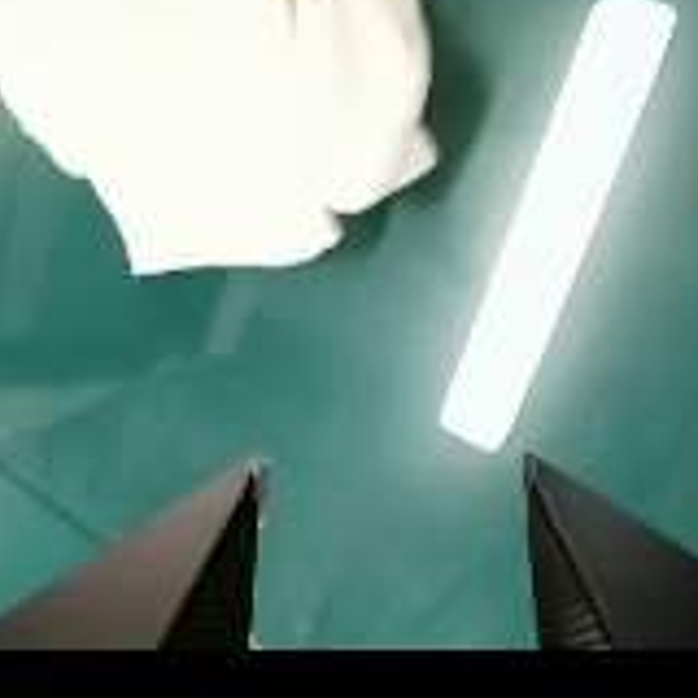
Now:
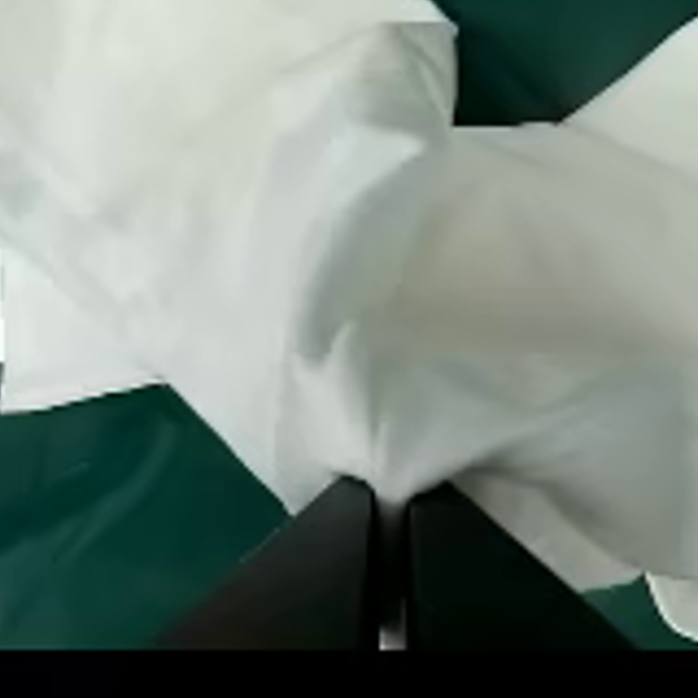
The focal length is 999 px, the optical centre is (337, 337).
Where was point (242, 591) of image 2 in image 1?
on the gripper
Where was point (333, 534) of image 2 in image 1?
on the gripper
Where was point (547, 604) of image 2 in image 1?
on the gripper
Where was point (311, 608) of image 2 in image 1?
on the gripper
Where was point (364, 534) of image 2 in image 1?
on the gripper
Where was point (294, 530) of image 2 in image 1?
on the gripper
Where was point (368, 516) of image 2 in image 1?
on the gripper
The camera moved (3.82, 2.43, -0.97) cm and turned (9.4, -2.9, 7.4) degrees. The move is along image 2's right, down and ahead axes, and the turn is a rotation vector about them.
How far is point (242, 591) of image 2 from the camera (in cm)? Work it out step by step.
Match in image 1: it moves with the camera, so can't triangulate
Depth: about 11.7 cm
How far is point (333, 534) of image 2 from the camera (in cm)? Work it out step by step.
Match in image 1: it moves with the camera, so can't triangulate
Depth: about 13.3 cm
